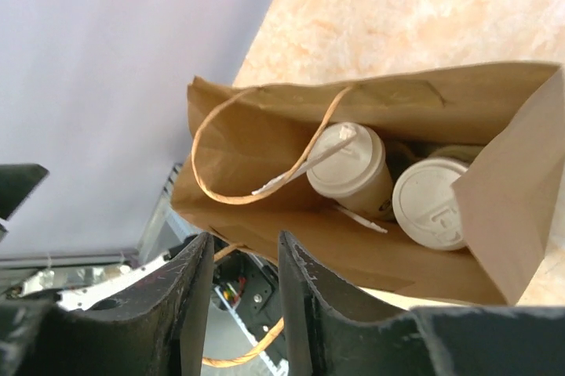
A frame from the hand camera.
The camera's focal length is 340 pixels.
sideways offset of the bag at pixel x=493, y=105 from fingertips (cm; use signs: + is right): +13.4
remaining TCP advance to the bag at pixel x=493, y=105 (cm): 7.2
